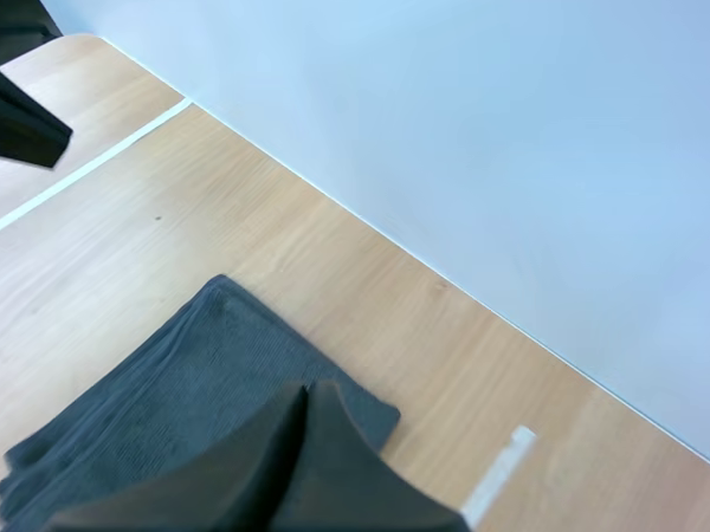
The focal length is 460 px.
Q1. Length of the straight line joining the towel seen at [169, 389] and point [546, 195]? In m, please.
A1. about 0.278 m

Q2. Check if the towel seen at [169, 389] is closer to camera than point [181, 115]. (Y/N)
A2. Y

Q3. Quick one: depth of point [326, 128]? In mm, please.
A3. about 352 mm

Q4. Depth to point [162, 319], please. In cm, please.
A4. about 36.2 cm

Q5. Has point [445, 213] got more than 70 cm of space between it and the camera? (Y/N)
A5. N

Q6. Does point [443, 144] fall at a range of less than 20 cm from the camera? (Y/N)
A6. N

